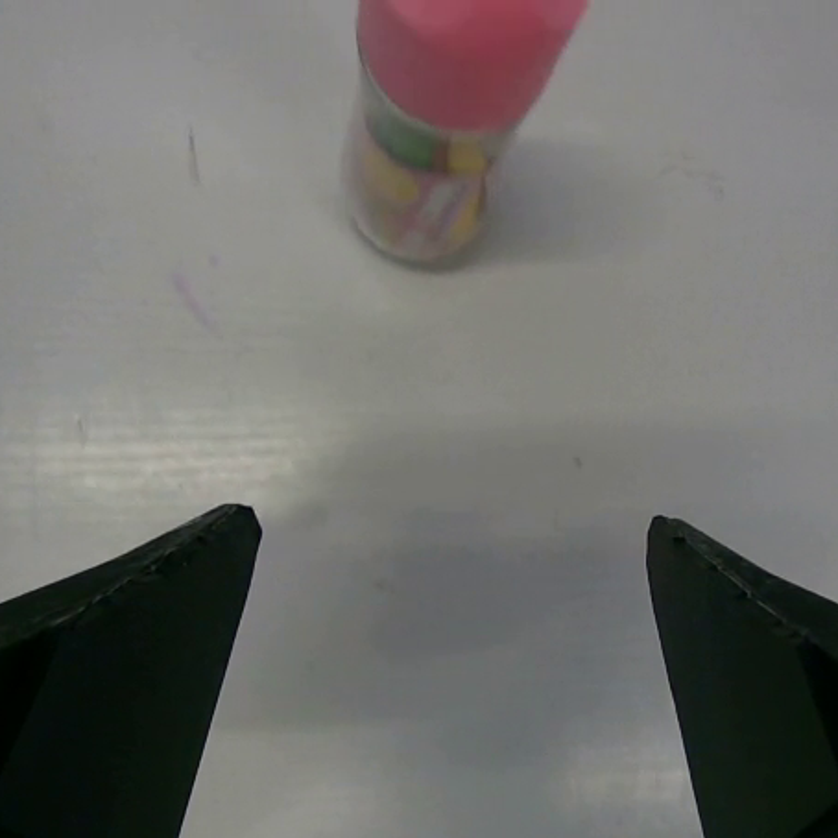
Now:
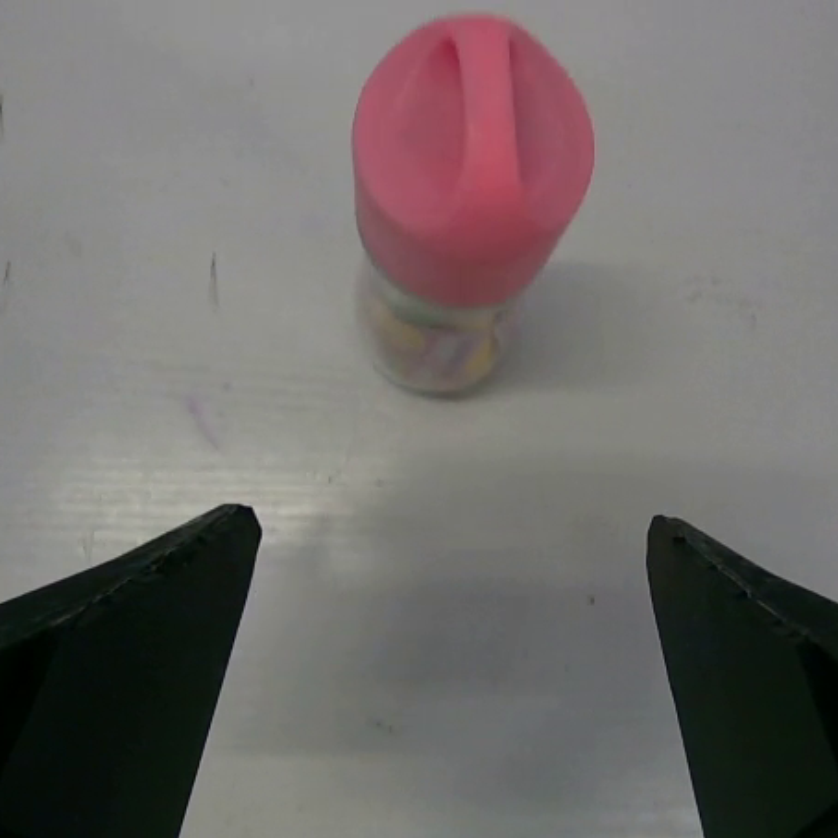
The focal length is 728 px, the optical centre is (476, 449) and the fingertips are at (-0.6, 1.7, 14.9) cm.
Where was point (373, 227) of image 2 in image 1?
[377, 32]
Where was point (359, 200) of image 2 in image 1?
[363, 5]
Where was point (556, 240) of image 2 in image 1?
[559, 52]
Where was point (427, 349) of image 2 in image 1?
[419, 202]
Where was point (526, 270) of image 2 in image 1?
[528, 89]
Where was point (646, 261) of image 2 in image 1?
[620, 133]
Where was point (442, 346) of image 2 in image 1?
[434, 197]
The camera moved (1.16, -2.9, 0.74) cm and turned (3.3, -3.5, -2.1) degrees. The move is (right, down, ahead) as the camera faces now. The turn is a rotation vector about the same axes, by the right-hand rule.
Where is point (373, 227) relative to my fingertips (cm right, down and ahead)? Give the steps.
Same point in image 1: (377, 32)
Lens distortion: small
Corrected for the turn = (377, 32) rotated by (-3.3, 3.5, 2.1) degrees = (438, 86)
Shift in y = 86 - 227 = -141 px
Pixels from centre = 86 - 449 = -363 px
Depth = (focal length * move down - pixels from centre * move ahead) / shift = (728 * (-2.9) - (-363) * 0.74) / (-141) = (-2111.2 - (-268.62)) / (-141) = -1842.58 / (-141) = 13.1 cm
Right of the camera = (x - centre x) * depth / focal length = (373 - 476) * 13.1 / 728 = -1.9 cm
Down from the camera = (y - centre y) * depth / focal length = (227 - 449) * 13.1 / 728 = -4.0 cm
From the fingertips = (right, down, depth) - fingertips = (-1.9, -4.0, 13.1) - (-0.6, 1.7, 14.9) = (-1.3, -5.7, -1.8) cm
Would the fingertips close on that exact spot? no
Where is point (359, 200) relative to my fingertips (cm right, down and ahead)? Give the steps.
Same point in image 1: (363, 5)
Lens distortion: small
Corrected for the turn = (363, 5) rotated by (-3.3, 3.5, 2.1) degrees = (426, 61)
Shift in y = 61 - 200 = -139 px
Pixels from centre = 61 - 449 = -388 px
Depth = (focal length * move down - pixels from centre * move ahead) / shift = (728 * (-2.9) - (-388) * 0.74) / (-139) = (-2111.2 - (-287.12)) / (-139) = -1824.08 / (-139) = 13.1 cm
Right of the camera = (x - centre x) * depth / focal length = (359 - 476) * 13.1 / 728 = -2.1 cm
Down from the camera = (y - centre y) * depth / focal length = (200 - 449) * 13.1 / 728 = -4.5 cm
From the fingertips = (right, down, depth) - fingertips = (-2.1, -4.5, 13.1) - (-0.6, 1.7, 14.9) = (-1.5, -6.2, -1.8) cm
Would the fingertips close on that exact spot? no
